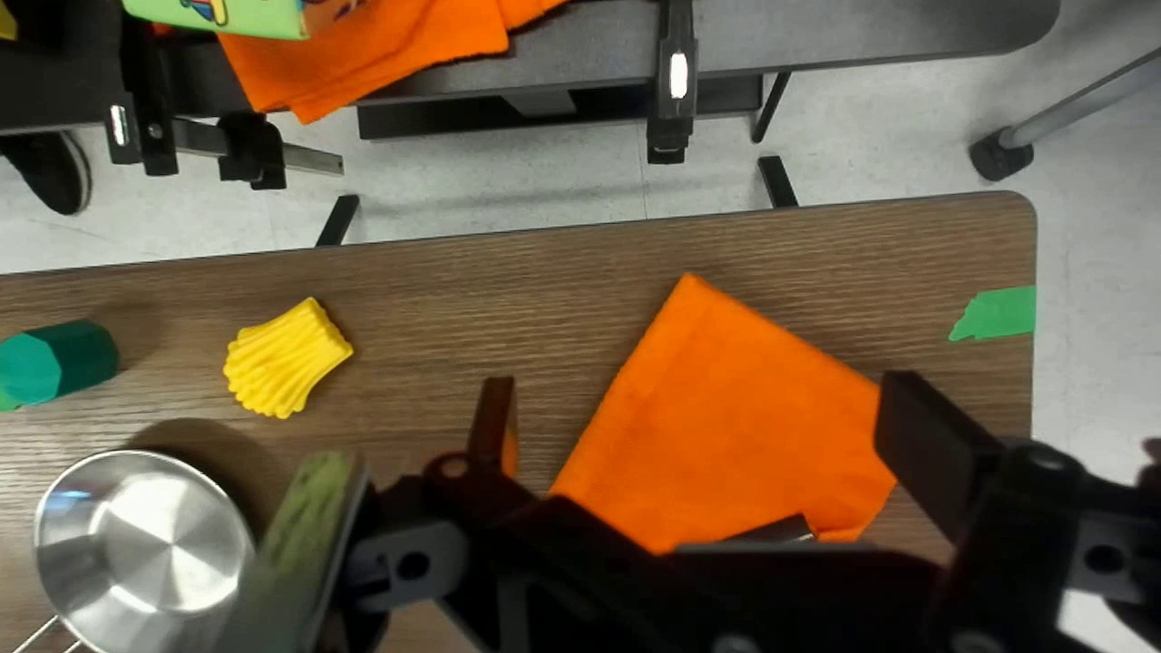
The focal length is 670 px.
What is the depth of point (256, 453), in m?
0.399
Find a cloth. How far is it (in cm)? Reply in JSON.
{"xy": [726, 417], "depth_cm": 35.1}
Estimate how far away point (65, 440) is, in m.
0.415
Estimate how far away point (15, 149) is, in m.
1.050
